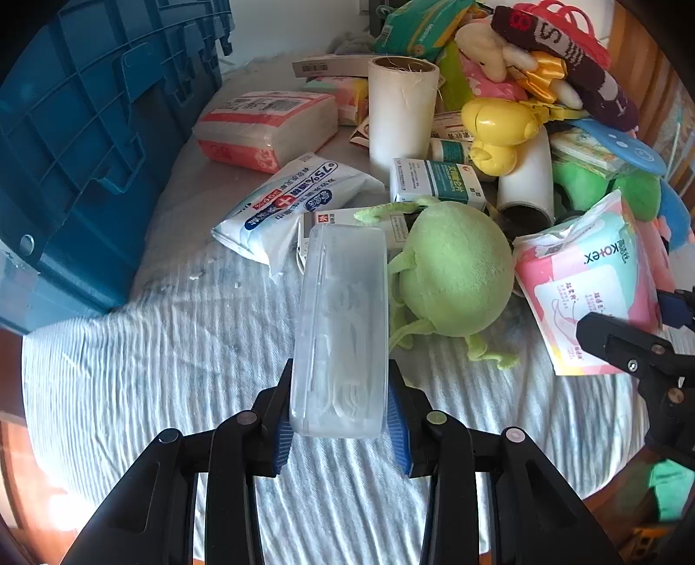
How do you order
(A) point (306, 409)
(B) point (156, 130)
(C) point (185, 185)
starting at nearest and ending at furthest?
(A) point (306, 409)
(B) point (156, 130)
(C) point (185, 185)

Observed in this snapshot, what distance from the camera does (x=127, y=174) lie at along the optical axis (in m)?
0.114

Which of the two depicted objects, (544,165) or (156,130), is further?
(156,130)

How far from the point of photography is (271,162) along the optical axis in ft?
0.613

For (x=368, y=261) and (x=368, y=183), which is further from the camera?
(x=368, y=183)

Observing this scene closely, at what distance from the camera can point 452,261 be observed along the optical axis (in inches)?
4.04

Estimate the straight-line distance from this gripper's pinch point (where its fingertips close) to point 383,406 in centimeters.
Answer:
4.8

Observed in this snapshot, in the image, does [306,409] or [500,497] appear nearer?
[500,497]

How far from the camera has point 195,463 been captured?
6.1 centimetres

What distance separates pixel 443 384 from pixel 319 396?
0.082 meters

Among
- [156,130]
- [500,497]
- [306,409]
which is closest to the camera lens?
[500,497]

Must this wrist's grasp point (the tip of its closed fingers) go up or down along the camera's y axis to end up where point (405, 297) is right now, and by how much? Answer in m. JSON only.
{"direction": "up", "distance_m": 0.034}

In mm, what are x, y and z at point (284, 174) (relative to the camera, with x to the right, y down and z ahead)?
(-43, -90, 181)

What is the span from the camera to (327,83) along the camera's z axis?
0.688 ft

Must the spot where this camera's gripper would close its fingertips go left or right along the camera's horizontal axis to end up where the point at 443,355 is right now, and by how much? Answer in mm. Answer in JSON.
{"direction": "right", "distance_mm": 56}

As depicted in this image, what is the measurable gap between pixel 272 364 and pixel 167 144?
0.866 ft

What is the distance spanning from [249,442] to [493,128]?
192mm

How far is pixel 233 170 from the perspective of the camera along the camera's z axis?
0.223 m

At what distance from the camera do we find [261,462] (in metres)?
0.062

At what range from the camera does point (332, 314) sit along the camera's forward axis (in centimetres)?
9.3

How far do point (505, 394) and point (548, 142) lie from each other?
203 mm

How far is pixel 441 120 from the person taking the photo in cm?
18.2

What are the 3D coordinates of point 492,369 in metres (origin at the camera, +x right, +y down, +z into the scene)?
(0.086, 0.042, 0.133)

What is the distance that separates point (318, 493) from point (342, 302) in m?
0.103

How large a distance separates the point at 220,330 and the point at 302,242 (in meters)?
0.075

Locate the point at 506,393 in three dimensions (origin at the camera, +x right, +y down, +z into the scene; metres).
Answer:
(0.094, 0.056, 0.126)

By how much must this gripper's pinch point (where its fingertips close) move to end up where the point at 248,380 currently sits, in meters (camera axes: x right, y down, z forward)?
(-0.054, 0.013, 0.010)
